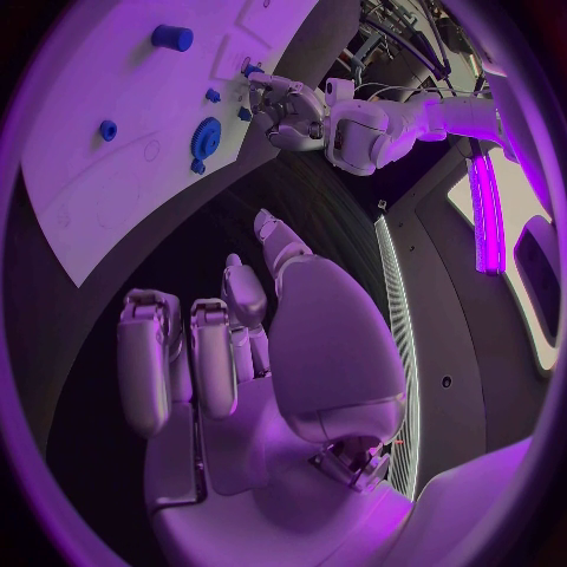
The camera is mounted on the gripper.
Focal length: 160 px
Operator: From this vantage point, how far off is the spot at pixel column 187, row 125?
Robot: 0.152 m
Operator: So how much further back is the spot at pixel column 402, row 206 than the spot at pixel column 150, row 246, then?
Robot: 1.845 m
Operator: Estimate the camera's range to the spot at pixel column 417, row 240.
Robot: 1.571 m
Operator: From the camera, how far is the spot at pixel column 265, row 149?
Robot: 0.504 m
